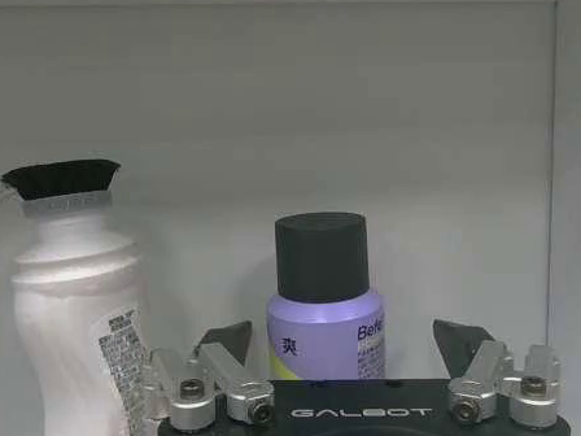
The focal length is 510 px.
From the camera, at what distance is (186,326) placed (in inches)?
8.64

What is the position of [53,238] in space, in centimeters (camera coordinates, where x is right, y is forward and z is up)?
(-7.2, 16.0, -0.6)

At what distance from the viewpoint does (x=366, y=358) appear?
0.582 ft

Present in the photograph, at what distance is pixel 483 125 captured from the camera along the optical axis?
8.82 inches

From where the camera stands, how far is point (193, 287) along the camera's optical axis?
21.8cm

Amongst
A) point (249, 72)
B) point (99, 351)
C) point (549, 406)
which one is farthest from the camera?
point (249, 72)

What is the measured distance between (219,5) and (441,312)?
0.531ft

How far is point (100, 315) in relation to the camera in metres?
0.160

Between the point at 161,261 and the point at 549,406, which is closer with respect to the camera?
the point at 549,406

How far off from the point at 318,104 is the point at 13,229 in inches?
5.17

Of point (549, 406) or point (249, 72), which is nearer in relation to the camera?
point (549, 406)

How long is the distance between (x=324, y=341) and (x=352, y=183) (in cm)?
7.6

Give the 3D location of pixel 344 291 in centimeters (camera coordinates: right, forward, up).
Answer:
(1.9, 17.6, -2.5)

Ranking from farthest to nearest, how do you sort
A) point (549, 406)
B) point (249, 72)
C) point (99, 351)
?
1. point (249, 72)
2. point (99, 351)
3. point (549, 406)

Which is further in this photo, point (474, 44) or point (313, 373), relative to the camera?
point (474, 44)

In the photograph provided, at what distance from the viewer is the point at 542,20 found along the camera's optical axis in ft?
0.716

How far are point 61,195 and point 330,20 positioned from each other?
0.123m

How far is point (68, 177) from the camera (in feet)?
0.530

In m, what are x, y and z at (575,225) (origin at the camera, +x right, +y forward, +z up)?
(0.123, 0.214, -0.003)

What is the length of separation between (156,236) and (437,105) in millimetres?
132

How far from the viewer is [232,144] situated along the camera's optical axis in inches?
8.37

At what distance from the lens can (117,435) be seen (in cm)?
16.4
